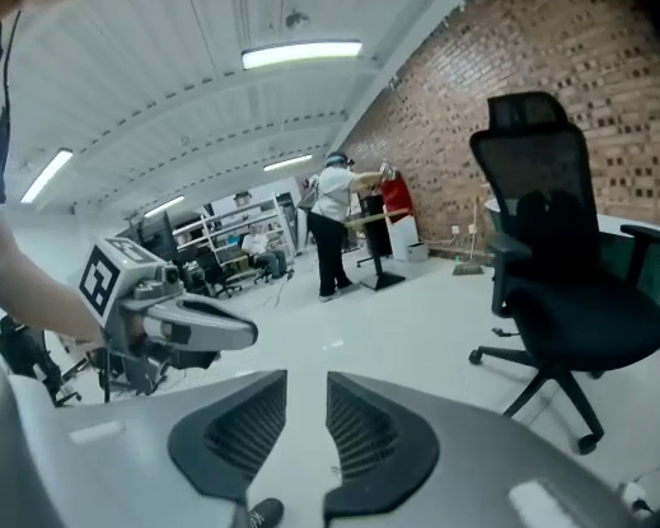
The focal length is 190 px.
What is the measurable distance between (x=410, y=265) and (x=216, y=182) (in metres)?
4.994

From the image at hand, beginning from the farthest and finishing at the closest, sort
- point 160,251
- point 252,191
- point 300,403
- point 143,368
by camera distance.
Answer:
point 252,191, point 160,251, point 300,403, point 143,368

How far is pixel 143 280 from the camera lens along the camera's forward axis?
0.479 feet

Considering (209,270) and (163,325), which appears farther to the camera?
(209,270)

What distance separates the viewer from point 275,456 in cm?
51.0

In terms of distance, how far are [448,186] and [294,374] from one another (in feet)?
7.732

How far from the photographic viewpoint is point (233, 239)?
446.5 centimetres

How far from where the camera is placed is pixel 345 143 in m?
3.748

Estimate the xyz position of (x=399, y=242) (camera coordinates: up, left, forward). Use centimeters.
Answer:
(30.6, -97.7, 263.0)

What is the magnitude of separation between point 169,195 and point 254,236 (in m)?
2.724

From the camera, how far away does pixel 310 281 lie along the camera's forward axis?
114.33 inches

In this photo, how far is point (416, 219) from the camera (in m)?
2.675

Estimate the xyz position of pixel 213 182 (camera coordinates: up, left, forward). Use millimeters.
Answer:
(2248, 3060, 4362)

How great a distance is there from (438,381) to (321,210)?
161.6 centimetres

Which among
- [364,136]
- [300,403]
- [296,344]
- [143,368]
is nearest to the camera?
[143,368]

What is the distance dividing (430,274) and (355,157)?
2.818m

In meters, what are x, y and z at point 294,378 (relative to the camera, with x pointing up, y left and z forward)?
(-0.651, 0.191, 0.959)

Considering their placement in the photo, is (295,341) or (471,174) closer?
(295,341)

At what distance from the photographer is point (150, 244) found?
6.012 ft

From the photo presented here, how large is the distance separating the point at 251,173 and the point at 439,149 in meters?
4.439

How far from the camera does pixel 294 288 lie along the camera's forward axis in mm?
2786

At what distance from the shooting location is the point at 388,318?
1383 millimetres

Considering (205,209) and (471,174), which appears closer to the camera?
(471,174)
